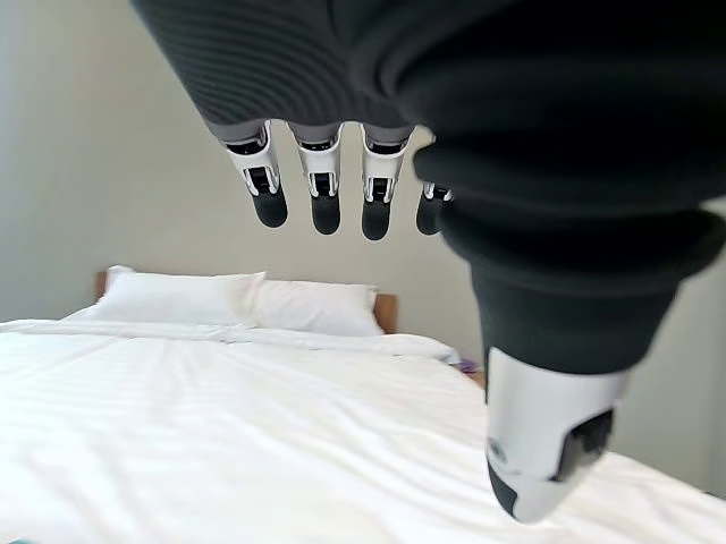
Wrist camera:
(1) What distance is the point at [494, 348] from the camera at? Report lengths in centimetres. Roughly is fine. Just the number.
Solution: 7
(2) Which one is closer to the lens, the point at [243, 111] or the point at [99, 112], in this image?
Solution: point at [243, 111]
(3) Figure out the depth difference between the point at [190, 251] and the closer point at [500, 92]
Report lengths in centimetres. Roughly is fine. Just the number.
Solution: 116
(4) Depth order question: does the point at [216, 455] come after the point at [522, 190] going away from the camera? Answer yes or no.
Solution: Yes.
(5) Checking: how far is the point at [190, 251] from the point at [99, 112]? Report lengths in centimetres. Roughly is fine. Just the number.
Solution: 50
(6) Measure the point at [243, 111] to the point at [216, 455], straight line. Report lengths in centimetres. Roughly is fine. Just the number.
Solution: 45
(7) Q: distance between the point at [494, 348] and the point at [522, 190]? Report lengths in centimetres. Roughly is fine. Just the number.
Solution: 3
